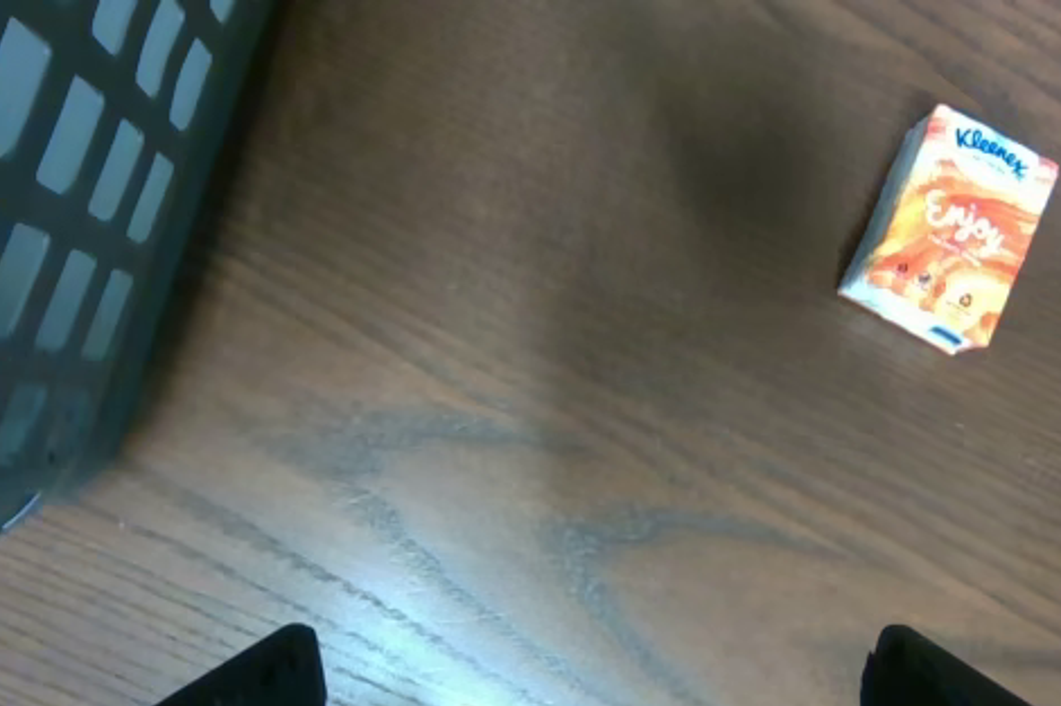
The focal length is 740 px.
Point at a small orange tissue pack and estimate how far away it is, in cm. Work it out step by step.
Pixel: (937, 260)
Edge pixels: (908, 330), (996, 132)
Span in the image = sqrt((996 - 908)**2 + (330 - 132)**2) = 217 px
True span ~ 7.5 cm
Distance from the camera = focal length * true span / span in the image = 740 * 7.5 / 217 = 25.6 cm
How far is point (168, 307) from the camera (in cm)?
26.0
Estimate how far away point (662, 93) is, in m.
0.278
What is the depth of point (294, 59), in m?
0.270
